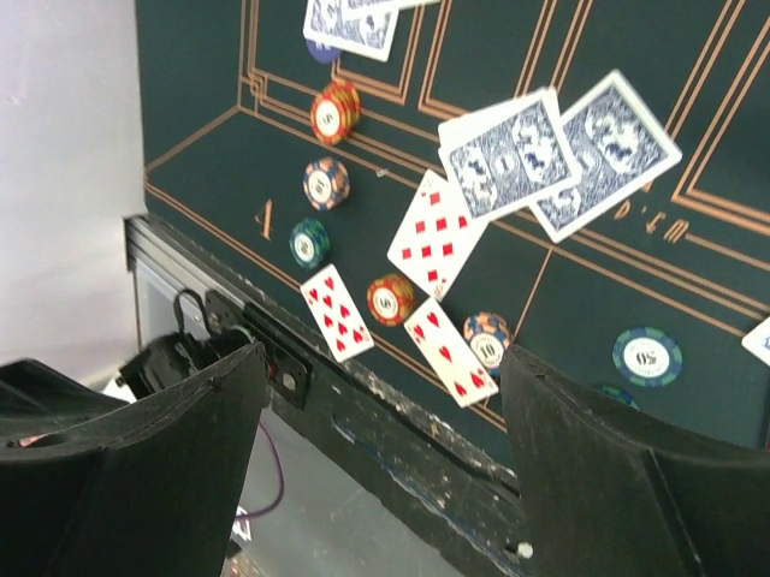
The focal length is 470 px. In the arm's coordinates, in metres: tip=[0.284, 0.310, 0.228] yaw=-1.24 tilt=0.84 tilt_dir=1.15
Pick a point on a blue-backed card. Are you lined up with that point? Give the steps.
Blue-backed card: pixel (621, 144)
Where the gripper would land if it went straight down: (588, 243)
Gap right in the image ≈ 0.012 m
Gap up in the image ≈ 0.062 m
Image right, in the arm's axes = (cos(yaw), sin(yaw)) = (cos(-1.24), sin(-1.24)) = (0.325, -0.946)
Image up, in the arm's axes = (-sin(yaw), cos(yaw)) = (0.946, 0.325)
Move = gap right × image right + gap up × image up = 0.012 × (0.325, -0.946) + 0.062 × (0.946, 0.325) = (0.063, 0.009) m
Target = tip + move = (0.284, 0.310) + (0.063, 0.009) = (0.347, 0.319) m
Length of the move = √(0.063² + 0.009²) = 0.064 m
Lined up (within 0.02 m)? 0.064 ≥ 0.02, so no
